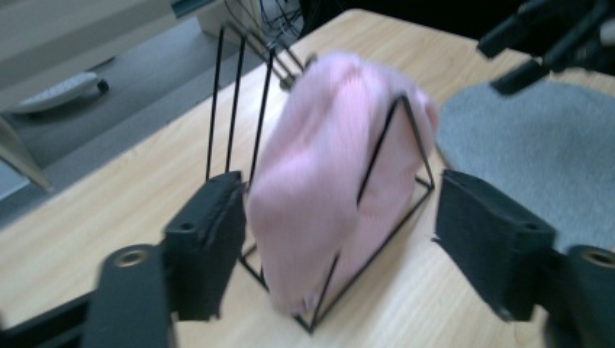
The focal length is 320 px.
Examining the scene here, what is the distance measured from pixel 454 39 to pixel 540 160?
0.891ft

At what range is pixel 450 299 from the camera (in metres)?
0.261

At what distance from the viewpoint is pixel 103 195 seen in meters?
0.378

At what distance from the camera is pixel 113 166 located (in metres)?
0.410

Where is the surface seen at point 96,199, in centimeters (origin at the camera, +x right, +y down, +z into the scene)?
(-25.4, 3.0, 37.5)

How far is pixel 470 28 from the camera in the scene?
4.011ft

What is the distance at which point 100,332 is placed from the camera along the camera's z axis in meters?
0.047

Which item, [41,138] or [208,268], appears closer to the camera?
[208,268]

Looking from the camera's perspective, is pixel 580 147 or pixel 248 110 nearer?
pixel 580 147

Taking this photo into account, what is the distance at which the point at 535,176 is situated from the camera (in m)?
0.322

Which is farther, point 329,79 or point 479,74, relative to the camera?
point 479,74

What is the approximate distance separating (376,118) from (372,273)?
18.0cm

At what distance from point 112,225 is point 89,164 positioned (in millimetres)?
1155

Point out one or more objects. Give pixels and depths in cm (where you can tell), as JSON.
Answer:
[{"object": "rack", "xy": [234, 109]}, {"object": "hat", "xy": [327, 180], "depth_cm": 14.6}]

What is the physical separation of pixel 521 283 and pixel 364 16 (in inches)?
24.46

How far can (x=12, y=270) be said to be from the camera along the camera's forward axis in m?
0.326

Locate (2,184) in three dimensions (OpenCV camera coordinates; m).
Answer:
(-1.078, 0.038, 1.103)

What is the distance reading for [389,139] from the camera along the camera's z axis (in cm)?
18.4
